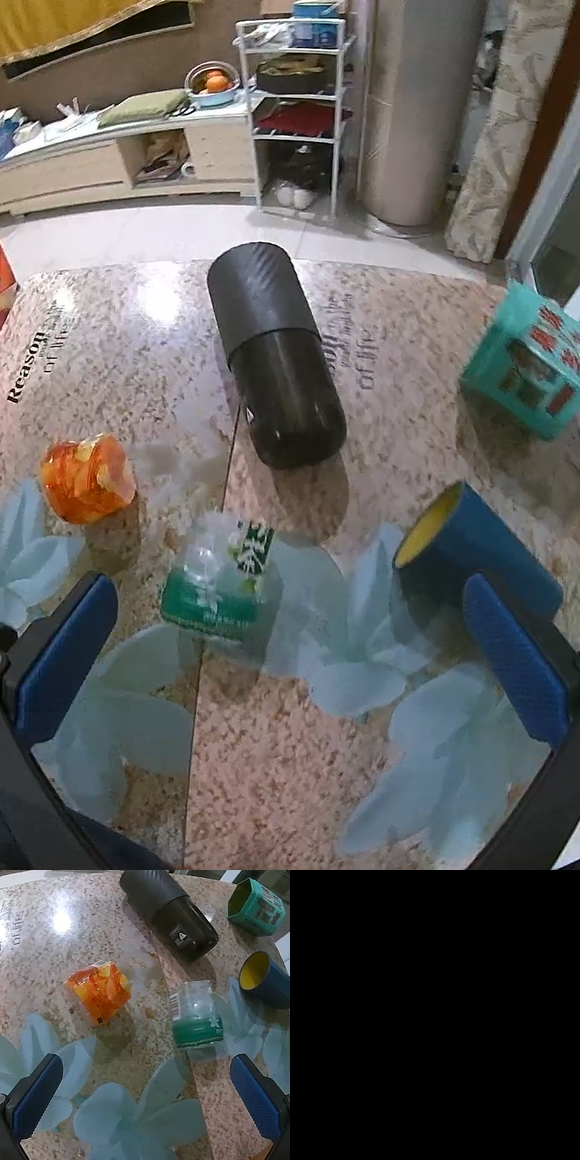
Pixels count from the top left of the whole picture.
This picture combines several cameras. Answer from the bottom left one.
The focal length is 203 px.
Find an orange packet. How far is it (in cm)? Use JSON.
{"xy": [99, 993], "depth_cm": 20.2}
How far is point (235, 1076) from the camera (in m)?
0.103
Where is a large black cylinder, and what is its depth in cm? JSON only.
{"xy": [169, 909], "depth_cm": 26.6}
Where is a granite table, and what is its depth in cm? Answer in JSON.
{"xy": [48, 917], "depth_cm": 27.8}
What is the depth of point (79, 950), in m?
0.276
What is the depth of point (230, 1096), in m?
0.271
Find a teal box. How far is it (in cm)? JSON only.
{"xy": [257, 907], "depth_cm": 31.8}
